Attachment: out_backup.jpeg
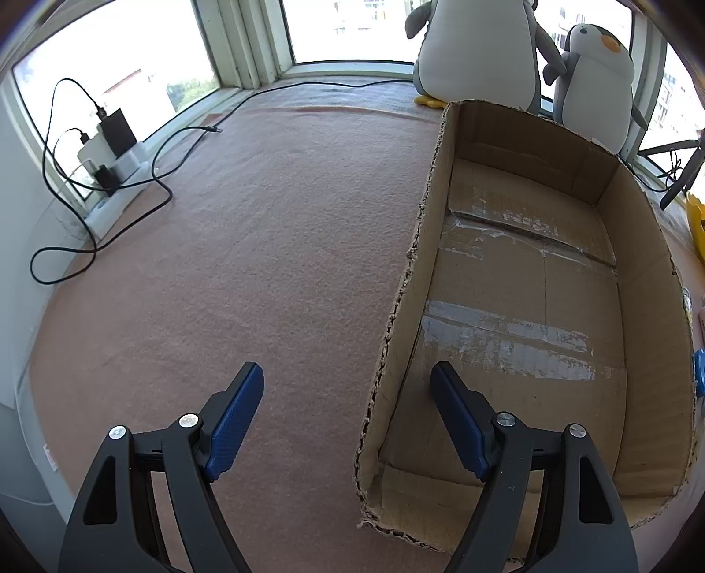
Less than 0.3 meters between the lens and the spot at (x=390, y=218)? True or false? True
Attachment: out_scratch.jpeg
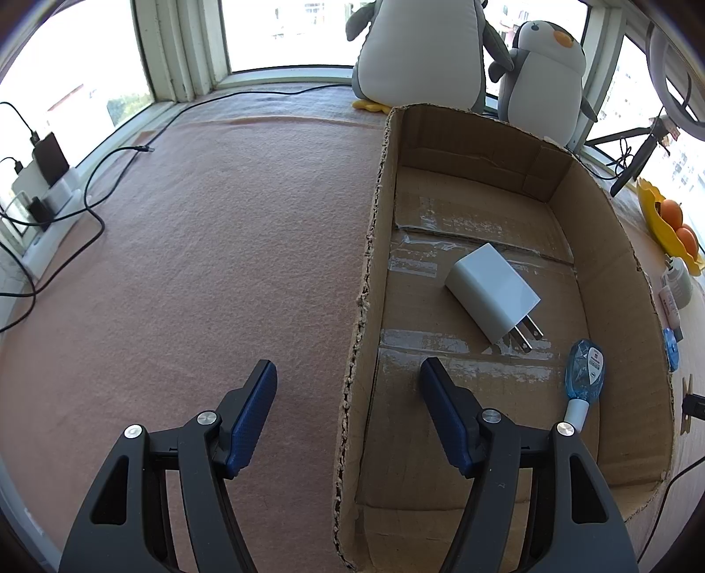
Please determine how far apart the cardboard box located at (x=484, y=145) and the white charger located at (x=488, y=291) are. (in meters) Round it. About 0.14 meters
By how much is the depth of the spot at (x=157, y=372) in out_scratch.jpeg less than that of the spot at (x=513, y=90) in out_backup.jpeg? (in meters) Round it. 0.09 meters
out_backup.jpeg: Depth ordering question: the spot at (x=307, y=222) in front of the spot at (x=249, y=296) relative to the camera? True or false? False
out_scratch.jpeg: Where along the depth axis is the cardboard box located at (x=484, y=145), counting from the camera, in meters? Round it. About 0.18 meters
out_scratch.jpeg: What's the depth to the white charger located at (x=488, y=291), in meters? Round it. About 0.12 meters
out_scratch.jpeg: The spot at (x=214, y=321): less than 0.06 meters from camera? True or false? False
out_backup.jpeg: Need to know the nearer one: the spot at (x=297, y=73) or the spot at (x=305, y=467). The spot at (x=305, y=467)
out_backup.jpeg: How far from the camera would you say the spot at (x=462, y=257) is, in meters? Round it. About 0.16 meters
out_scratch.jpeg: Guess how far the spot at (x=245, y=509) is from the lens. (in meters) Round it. About 0.09 meters
